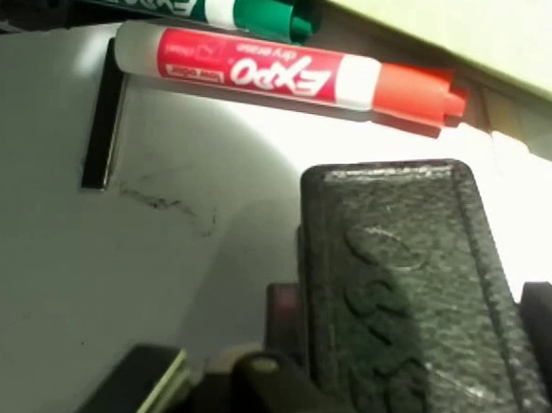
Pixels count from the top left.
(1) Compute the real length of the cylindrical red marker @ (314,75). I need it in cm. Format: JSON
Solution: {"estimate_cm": 12.3}
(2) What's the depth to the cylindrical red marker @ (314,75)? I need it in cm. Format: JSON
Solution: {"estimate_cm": 22.1}
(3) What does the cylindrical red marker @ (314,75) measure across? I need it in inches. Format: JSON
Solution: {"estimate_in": 0.6}
